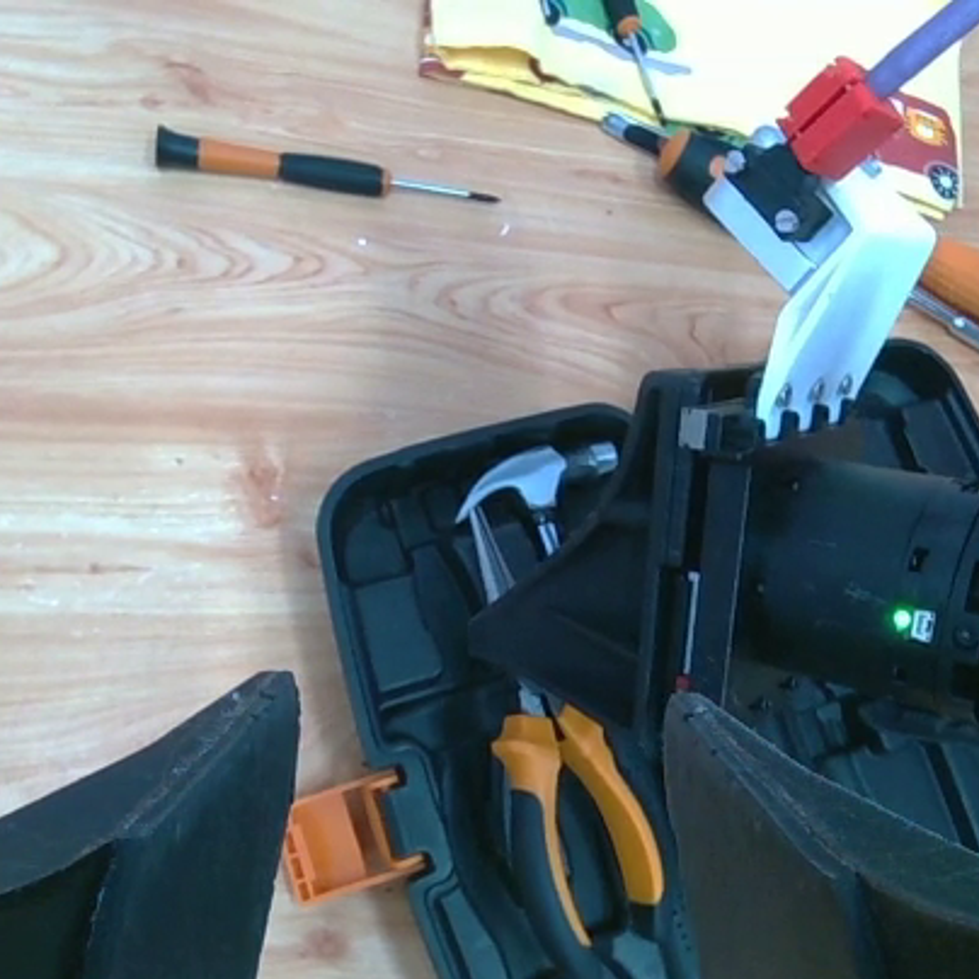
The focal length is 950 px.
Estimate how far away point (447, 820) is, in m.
0.328
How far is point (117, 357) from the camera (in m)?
0.362
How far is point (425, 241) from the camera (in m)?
0.404
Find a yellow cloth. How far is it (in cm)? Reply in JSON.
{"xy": [728, 61], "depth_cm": 45.6}
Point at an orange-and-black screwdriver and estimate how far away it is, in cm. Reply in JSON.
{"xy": [180, 151], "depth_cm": 37.4}
